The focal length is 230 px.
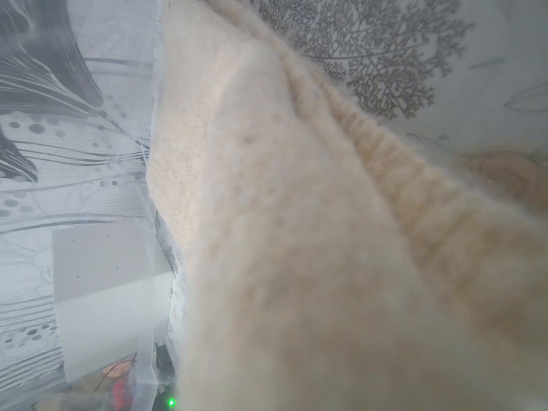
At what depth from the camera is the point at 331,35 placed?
12.9cm

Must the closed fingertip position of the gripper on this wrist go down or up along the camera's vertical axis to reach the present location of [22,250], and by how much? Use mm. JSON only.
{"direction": "down", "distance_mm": 29}

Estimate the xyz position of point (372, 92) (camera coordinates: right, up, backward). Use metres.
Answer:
(0.050, 0.053, -0.115)

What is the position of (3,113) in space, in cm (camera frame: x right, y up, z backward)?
(-39.2, 12.5, -33.3)

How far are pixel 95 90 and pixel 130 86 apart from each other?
0.174ft

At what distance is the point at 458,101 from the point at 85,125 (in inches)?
20.06

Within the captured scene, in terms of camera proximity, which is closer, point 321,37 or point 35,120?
point 321,37

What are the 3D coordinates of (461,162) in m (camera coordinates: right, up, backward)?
(0.076, 0.016, -0.092)

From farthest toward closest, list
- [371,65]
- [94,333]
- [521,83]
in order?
[94,333] → [371,65] → [521,83]

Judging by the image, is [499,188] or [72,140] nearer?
[499,188]

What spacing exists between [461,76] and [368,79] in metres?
0.04

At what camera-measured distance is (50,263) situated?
47.1 cm

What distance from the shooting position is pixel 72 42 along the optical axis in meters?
0.34

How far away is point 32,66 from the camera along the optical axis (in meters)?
0.33

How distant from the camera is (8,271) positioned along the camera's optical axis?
0.43m

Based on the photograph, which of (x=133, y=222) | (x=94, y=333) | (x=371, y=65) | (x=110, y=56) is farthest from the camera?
(x=133, y=222)

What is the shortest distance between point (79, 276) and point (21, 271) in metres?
0.25

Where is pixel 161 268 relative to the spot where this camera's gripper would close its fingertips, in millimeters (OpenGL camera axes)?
(-187, -46, -286)

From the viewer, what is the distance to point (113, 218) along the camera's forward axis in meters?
0.50

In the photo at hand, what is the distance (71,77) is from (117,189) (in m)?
0.20

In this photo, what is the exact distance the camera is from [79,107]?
1.248 feet

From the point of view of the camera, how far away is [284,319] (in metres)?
0.06

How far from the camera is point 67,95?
0.36m

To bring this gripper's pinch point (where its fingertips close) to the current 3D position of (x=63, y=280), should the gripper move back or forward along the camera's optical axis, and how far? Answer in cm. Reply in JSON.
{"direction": "forward", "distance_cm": 22.0}

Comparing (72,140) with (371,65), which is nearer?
(371,65)

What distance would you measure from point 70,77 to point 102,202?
0.22 meters

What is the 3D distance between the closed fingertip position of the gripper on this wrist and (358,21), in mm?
147
